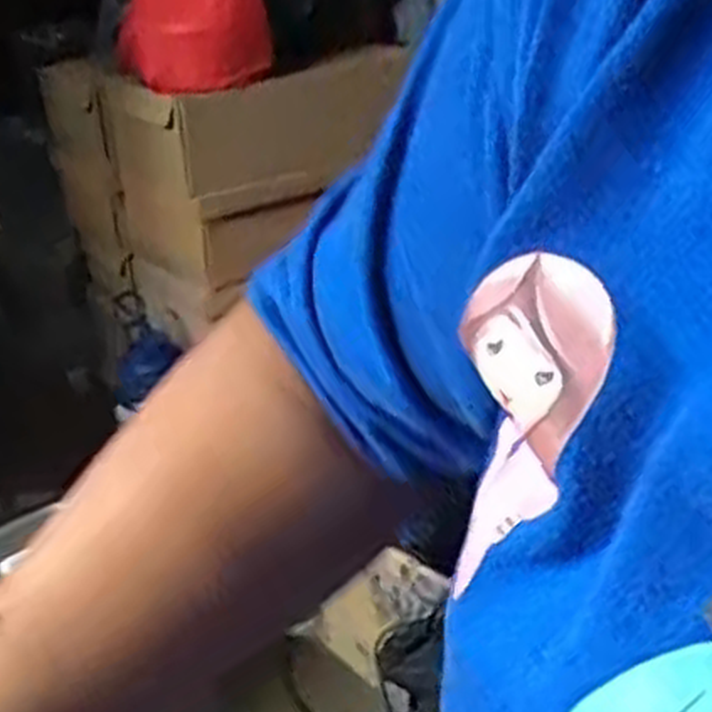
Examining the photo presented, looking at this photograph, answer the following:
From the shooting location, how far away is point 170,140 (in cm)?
111.0

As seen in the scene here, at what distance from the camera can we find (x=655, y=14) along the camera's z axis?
203 mm

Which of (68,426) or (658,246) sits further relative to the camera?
(68,426)

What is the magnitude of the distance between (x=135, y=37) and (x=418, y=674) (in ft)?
2.298

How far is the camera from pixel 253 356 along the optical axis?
370 mm

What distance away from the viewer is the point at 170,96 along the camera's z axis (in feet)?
3.497

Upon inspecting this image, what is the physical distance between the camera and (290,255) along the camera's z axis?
36.2cm

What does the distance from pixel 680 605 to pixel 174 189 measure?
3.334 ft

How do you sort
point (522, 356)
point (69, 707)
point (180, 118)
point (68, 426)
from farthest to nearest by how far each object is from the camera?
point (68, 426)
point (180, 118)
point (69, 707)
point (522, 356)

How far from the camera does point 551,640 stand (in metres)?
0.198

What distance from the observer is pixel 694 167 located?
0.202 meters

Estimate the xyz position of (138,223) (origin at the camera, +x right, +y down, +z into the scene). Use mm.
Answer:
(-241, -147, 1174)

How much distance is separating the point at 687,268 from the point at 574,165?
0.102 feet

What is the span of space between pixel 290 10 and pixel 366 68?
159 mm

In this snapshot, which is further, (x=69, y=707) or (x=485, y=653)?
(x=69, y=707)

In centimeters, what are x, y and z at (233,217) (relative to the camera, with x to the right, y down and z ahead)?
(-12.9, -14.5, 111.4)

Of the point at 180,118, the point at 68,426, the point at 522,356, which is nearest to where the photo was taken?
the point at 522,356

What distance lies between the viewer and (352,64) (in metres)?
1.227

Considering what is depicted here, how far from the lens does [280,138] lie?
3.801 feet

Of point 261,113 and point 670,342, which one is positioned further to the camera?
point 261,113

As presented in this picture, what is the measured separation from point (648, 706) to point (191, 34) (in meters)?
0.998

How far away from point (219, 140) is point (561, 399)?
90.1 centimetres

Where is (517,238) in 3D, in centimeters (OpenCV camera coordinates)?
(3.4, -2.5, 22.8)
